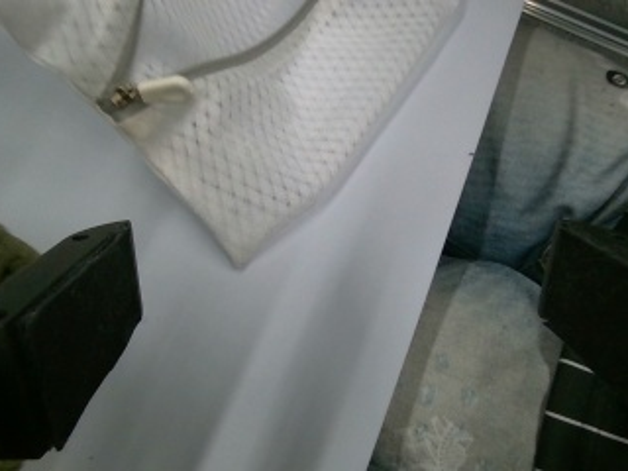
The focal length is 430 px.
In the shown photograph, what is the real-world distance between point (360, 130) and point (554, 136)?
168 mm

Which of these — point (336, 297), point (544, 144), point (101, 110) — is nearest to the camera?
point (101, 110)

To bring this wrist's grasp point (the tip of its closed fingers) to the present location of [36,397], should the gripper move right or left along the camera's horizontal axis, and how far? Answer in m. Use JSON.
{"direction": "left", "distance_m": 0.048}

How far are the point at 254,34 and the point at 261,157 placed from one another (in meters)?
0.072

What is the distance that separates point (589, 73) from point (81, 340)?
1.178 ft

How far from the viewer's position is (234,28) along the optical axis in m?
0.221

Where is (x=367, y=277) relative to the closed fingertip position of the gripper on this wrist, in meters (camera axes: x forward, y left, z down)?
(0.079, -0.015, 0.017)

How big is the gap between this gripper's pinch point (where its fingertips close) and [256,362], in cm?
8.6

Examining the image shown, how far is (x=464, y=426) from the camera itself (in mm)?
218

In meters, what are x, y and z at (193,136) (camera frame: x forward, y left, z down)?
(0.184, 0.052, -0.043)

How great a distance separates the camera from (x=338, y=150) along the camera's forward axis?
0.206 m

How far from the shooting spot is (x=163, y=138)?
17.6 cm

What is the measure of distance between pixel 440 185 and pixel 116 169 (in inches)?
6.01

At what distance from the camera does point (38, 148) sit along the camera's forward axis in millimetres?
190

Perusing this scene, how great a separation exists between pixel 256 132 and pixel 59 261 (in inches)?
5.57

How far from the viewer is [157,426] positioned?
162 millimetres

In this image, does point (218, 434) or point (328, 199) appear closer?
point (218, 434)

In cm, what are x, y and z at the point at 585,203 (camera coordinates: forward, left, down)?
(28.2, -18.0, -2.1)

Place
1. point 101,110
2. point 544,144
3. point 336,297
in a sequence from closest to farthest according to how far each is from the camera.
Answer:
point 101,110 < point 336,297 < point 544,144

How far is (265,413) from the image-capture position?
16.8 centimetres

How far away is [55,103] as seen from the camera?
198mm

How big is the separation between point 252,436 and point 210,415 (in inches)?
0.71

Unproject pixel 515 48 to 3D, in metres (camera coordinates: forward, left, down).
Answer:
(0.306, -0.145, -0.135)

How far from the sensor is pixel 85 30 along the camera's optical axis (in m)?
0.151

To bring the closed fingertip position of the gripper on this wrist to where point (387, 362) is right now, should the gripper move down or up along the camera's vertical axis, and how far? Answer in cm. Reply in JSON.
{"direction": "down", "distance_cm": 5.1}

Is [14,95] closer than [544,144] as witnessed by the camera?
Yes

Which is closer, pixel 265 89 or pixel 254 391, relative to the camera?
pixel 254 391
